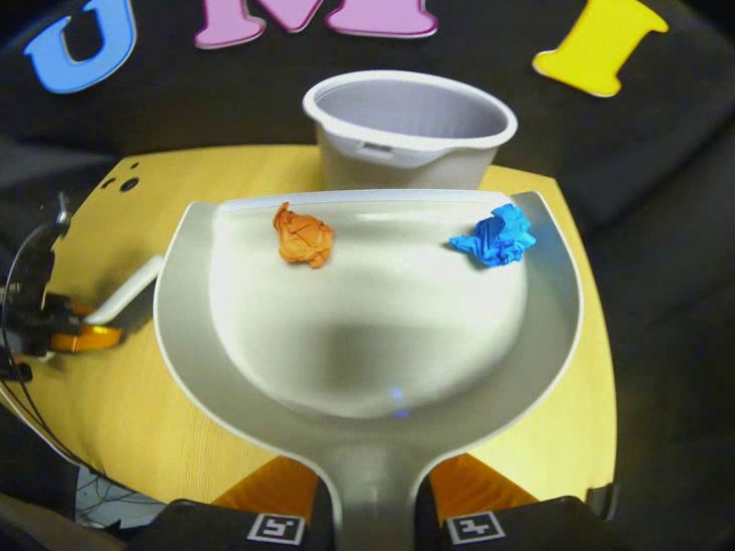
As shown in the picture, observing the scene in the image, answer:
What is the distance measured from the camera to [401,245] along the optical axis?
7.19 inches

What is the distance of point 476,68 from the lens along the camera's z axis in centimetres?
36.8

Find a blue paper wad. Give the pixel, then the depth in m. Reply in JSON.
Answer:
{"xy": [494, 236], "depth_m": 0.170}

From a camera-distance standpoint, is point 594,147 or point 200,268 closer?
point 200,268

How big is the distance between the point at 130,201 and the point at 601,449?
996 mm

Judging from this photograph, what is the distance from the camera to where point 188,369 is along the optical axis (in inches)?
4.81

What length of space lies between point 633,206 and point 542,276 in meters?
0.635

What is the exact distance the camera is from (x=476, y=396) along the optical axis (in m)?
0.137

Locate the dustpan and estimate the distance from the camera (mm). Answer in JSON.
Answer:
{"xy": [370, 328], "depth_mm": 166}

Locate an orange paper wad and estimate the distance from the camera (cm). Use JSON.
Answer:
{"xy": [303, 235], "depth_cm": 17.9}

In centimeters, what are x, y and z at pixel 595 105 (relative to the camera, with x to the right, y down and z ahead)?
(37.0, -32.9, 35.6)

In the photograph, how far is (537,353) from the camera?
5.25 inches

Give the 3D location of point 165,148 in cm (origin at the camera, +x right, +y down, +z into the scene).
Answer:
(-47.8, -35.2, 60.0)

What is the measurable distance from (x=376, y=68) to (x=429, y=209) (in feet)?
1.265

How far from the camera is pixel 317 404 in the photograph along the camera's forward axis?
14.7 centimetres

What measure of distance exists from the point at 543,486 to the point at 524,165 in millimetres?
625

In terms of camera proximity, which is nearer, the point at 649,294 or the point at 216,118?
the point at 649,294

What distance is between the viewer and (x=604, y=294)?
0.488 metres

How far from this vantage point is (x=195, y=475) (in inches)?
11.19

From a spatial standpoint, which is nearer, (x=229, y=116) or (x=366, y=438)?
(x=366, y=438)
